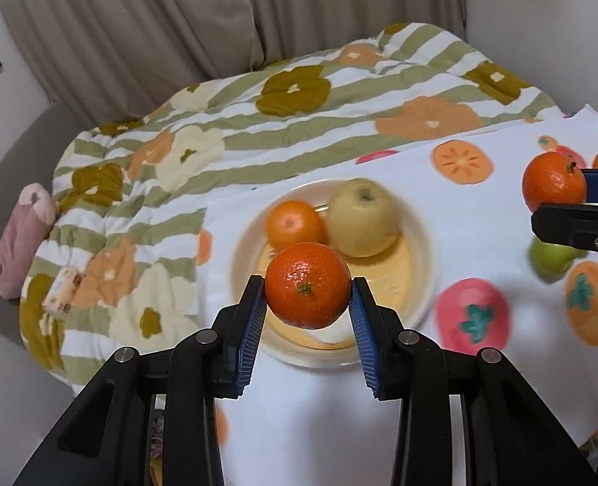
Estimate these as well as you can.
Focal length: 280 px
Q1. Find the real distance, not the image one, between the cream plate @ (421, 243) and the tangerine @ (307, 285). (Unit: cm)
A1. About 18 centimetres

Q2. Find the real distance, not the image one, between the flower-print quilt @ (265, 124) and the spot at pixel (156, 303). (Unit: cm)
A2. About 58 centimetres

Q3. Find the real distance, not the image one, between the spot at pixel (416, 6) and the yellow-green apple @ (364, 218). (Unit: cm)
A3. About 138 centimetres

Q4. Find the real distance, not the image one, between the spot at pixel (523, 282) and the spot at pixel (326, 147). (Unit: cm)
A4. About 56 centimetres

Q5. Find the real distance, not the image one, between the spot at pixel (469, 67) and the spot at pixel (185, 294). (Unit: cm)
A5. About 111 centimetres

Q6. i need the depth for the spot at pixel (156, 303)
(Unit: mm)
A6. About 558 millimetres

